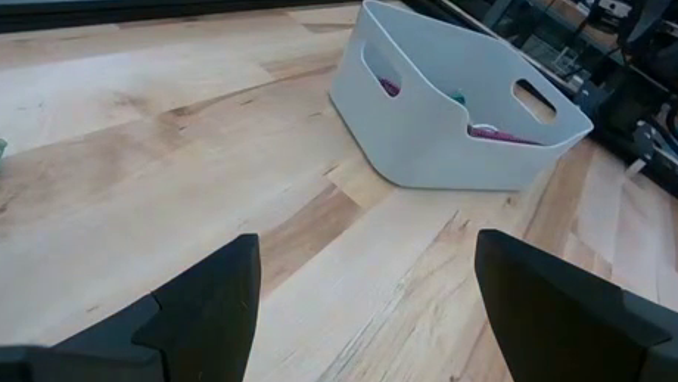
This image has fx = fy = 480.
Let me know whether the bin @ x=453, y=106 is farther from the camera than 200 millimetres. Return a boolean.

True

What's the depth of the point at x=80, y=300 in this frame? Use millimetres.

Close to 188 millimetres.

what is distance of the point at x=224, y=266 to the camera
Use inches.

About 3 inches from the camera.

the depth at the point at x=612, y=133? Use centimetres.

The camera is 65 centimetres from the point at x=612, y=133.

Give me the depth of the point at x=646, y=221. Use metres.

Around 0.53 metres.

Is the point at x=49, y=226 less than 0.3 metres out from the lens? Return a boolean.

True

